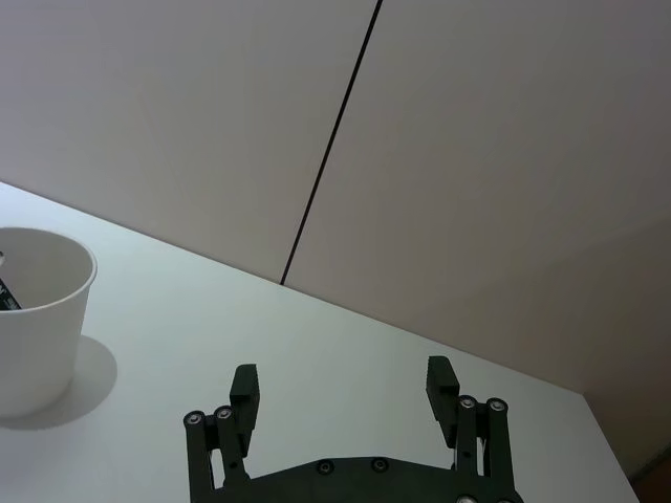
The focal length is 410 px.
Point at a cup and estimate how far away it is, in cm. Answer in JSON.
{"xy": [47, 269], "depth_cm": 30.1}
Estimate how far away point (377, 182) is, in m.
0.454
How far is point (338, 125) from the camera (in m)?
0.432
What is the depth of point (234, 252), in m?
0.521
